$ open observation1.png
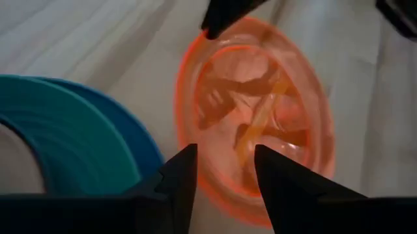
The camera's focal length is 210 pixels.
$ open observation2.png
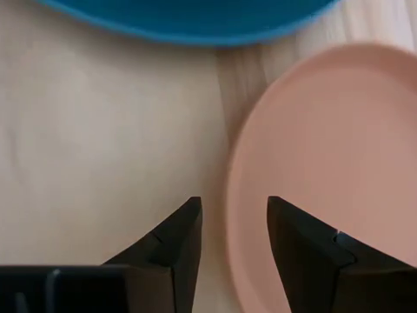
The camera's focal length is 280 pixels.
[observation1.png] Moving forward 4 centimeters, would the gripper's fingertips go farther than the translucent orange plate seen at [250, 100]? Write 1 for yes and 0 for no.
0
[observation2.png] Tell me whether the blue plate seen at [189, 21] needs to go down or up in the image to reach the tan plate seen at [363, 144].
down
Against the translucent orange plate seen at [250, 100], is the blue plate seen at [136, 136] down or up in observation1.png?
down
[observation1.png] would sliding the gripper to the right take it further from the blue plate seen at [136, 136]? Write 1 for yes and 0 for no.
1
